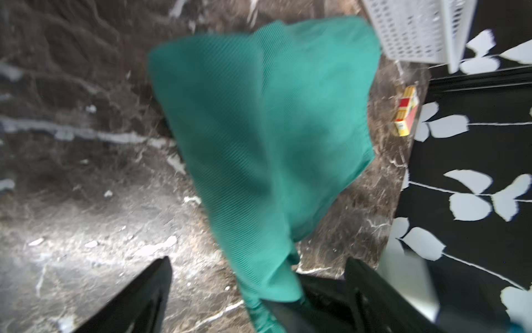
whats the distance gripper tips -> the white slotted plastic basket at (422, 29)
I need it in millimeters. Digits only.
356
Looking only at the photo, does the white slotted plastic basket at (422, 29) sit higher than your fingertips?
yes
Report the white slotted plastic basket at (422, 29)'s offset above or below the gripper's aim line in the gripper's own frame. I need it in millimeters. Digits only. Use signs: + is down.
-126
